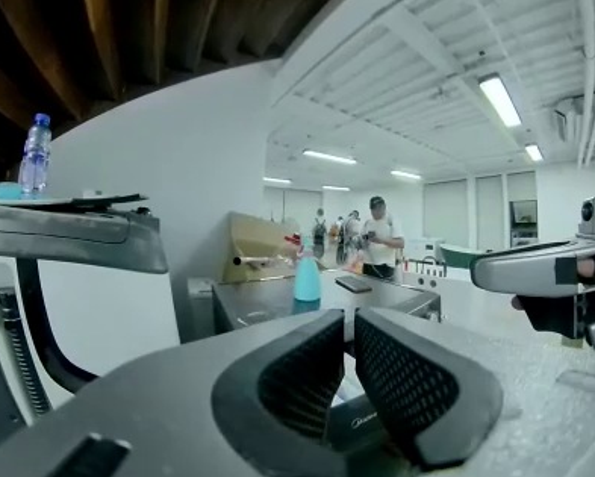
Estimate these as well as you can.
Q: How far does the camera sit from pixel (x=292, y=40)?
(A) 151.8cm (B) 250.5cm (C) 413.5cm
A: A
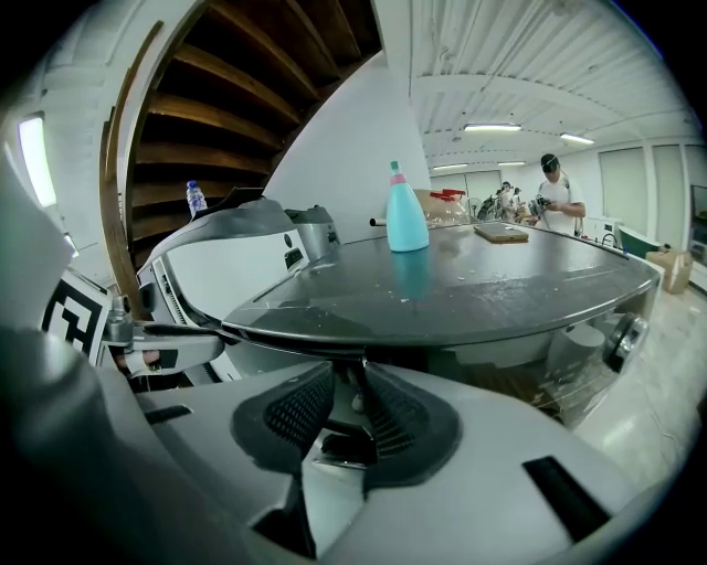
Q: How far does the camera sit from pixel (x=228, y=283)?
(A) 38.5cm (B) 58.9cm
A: A
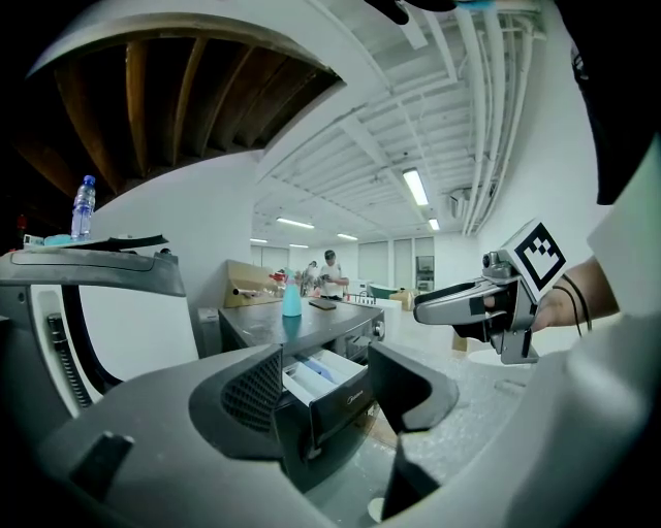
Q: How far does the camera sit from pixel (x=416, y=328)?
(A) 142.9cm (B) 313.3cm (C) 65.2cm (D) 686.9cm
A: B
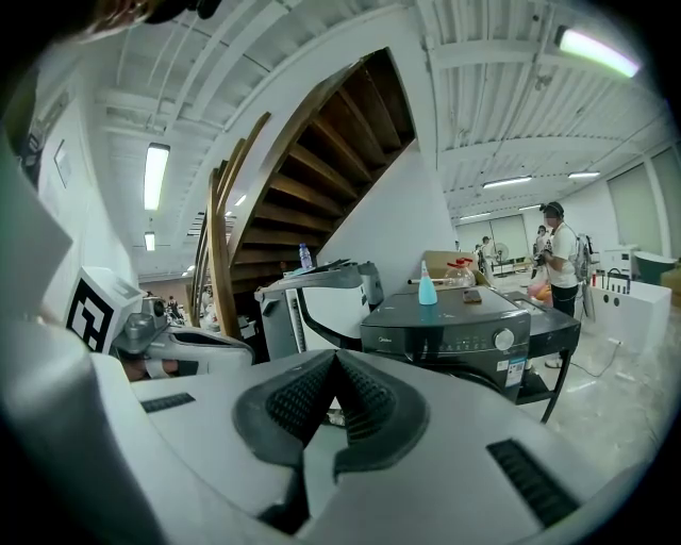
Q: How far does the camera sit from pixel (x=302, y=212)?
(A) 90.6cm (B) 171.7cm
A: B
